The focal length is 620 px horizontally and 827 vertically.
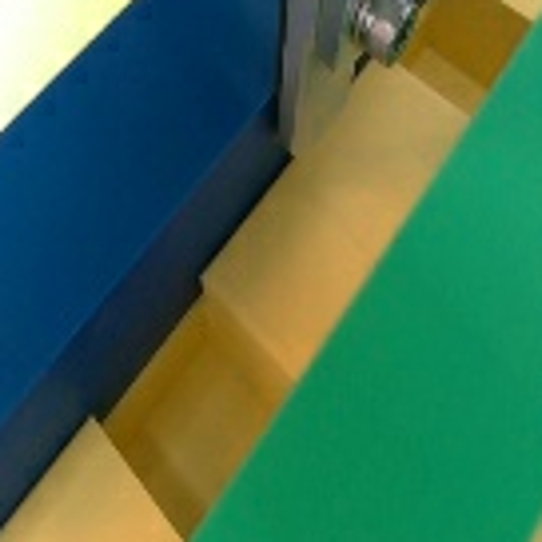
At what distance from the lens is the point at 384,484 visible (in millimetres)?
100

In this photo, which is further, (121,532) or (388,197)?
(388,197)

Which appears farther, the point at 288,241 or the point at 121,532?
the point at 288,241

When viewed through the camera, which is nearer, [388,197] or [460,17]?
[388,197]

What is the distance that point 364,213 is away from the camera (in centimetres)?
14.9

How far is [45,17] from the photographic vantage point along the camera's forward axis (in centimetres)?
17.2

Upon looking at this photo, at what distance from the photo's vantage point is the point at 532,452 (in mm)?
102

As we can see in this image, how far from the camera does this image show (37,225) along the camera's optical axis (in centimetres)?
12.7

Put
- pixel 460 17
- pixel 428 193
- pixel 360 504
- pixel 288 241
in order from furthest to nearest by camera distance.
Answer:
pixel 460 17
pixel 288 241
pixel 428 193
pixel 360 504

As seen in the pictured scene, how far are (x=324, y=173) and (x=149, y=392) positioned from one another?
58mm

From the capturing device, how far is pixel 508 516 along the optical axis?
99mm

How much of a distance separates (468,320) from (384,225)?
4.1 cm

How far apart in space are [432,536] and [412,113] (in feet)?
0.284

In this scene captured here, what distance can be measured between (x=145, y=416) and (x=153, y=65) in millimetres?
64

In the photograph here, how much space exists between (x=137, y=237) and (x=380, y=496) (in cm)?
6.1

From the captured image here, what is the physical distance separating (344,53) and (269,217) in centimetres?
3.4

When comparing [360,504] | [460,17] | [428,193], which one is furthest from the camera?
[460,17]

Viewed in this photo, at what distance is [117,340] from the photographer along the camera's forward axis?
0.446 ft

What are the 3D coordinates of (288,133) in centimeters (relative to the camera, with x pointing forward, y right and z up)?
(14.5, 0.4, 2.4)

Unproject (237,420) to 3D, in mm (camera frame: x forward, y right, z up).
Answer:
(156, -9, -27)

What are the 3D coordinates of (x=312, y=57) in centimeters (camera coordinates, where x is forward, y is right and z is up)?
(13.1, 0.9, 3.4)

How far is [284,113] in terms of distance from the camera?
14.2 centimetres

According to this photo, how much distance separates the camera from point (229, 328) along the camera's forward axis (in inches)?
5.76
